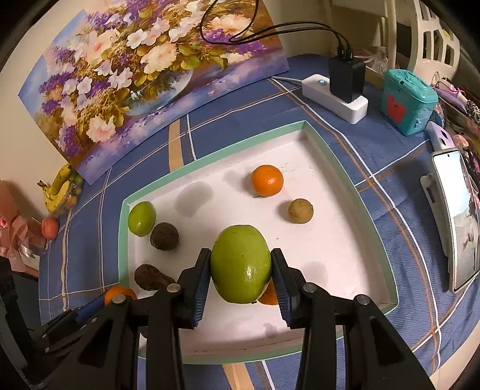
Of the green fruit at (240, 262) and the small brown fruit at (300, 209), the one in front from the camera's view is the green fruit.
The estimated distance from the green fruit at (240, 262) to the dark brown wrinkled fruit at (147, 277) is 14.5 centimeters.
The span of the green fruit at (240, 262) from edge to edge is 3.5 centimeters.
